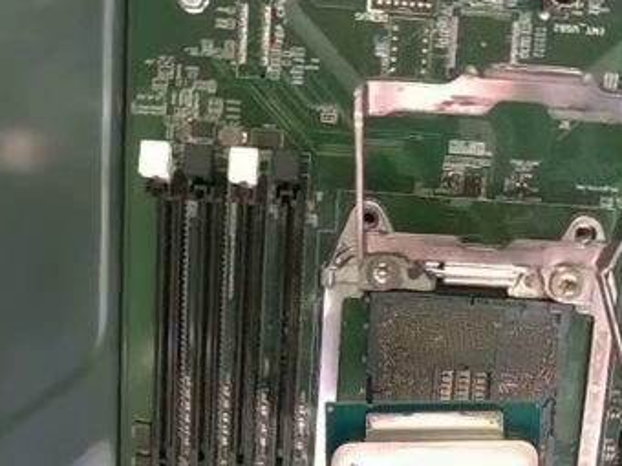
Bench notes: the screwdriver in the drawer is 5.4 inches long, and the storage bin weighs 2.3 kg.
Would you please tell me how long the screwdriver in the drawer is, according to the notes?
The screwdriver in the drawer is 5.4 inches long.
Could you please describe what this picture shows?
A close-up view from above of a green circuit board with four long, dark memory slots on the left and an open processor socket on the right, with a processor held over the socket's lower part.
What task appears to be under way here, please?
Installing or removing a computer processor
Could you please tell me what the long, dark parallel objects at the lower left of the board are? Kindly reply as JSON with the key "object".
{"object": "memory slots"}
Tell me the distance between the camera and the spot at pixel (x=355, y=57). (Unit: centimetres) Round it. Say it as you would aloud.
eighteen centimetres
